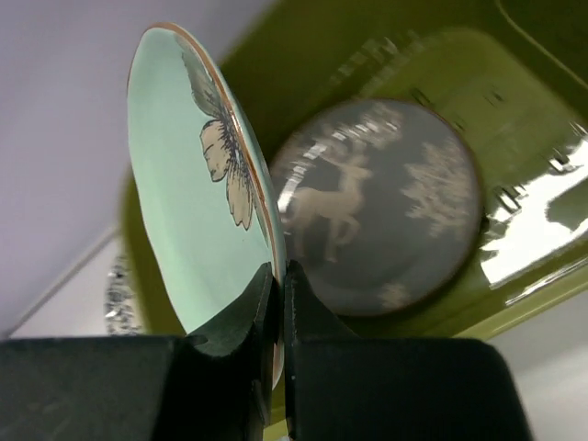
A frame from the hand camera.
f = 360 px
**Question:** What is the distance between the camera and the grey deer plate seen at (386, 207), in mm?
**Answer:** The camera is 341 mm from the grey deer plate seen at (386, 207).

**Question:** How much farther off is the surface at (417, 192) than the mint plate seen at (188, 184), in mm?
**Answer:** The surface at (417, 192) is 110 mm farther back.

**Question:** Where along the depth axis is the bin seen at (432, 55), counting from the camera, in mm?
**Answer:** It's about 357 mm away.

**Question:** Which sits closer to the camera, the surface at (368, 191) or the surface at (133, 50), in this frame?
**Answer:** I'd say the surface at (368, 191).

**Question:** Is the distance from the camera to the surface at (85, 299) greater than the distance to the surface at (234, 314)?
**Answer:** yes

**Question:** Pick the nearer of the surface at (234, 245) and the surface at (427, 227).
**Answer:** That's the surface at (234, 245).

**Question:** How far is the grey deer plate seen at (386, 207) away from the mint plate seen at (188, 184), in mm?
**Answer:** Close to 194 mm.

